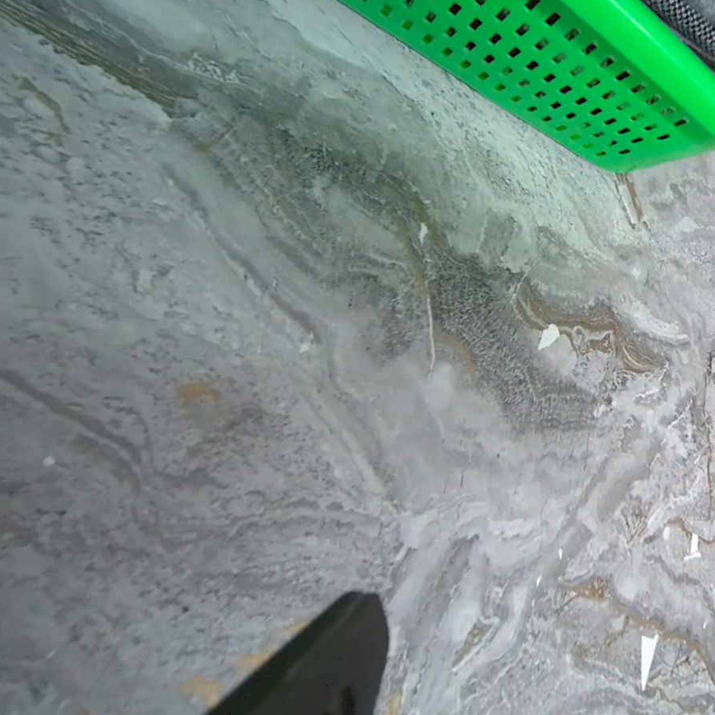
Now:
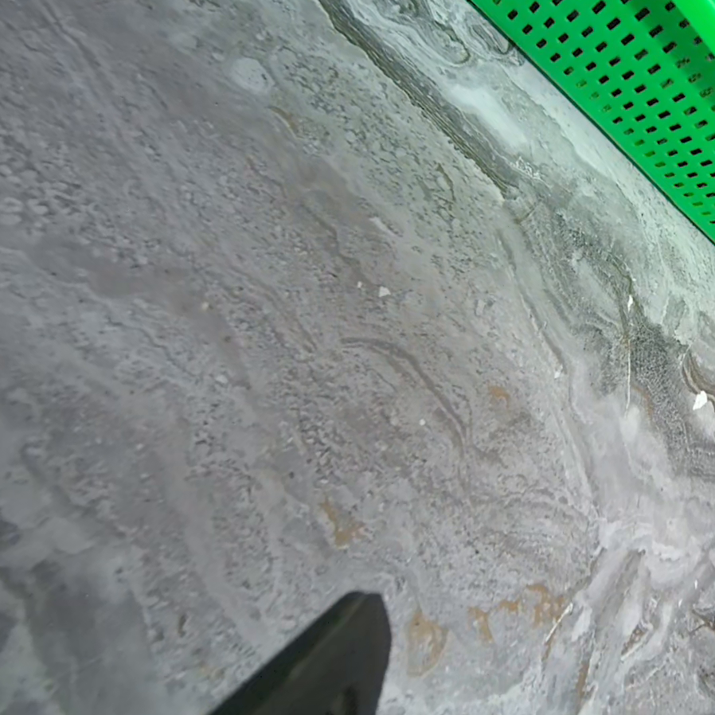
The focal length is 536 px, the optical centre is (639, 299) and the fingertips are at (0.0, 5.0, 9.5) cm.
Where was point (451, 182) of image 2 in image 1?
[55, 104]
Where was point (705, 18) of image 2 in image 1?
out of view
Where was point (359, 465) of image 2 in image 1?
out of view
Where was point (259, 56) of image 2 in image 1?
out of view
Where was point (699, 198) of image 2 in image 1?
[499, 80]
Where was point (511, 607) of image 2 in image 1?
[259, 661]
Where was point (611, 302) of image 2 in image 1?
[391, 237]
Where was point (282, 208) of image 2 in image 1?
out of view
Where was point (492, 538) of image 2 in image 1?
[212, 584]
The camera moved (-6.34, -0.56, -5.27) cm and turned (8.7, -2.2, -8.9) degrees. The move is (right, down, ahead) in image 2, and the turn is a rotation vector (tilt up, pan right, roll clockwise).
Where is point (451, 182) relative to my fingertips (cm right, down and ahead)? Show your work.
Match in image 1: (55, 104)
Lens distortion: small
With the camera's turn undone = (55, 104) rotated by (-8.7, 2.2, 8.9) degrees = (154, 120)
Disparity in x = 154 - 451 = -297 px
Pixels from centre = 154 - 639 = -485 px
Depth = (focal length · move right - pixels from centre · move ahead) / disparity = (536 · (-6.34) - (-485) · (-5.27)) / (-297) = (-3398.24 - 2555.95) / (-297) = -5954.19 / (-297) = 20.0 cm
Right of the camera ≈ -7.1 cm
Down from the camera ≈ -4.1 cm
Offset = (right, down, depth) - fingertips = (-7.1, -4.1, 20.0) - (0.0, 5.0, 9.5) = (-7.1, -9.1, 10.5) cm
Between the fingers? no
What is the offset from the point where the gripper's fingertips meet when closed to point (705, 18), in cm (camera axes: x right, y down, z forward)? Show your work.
Match in image 1: out of view, so can't triangulate
Estimated depth ≈ 16.1 cm
Right of the camera ≈ 2.0 cm
Down from the camera ≈ -7.9 cm
Offset = (right, down, depth) - fingertips = (2.0, -7.9, 16.1) - (0.0, 5.0, 9.5) = (2.0, -12.9, 6.6) cm
Between the fingers? no
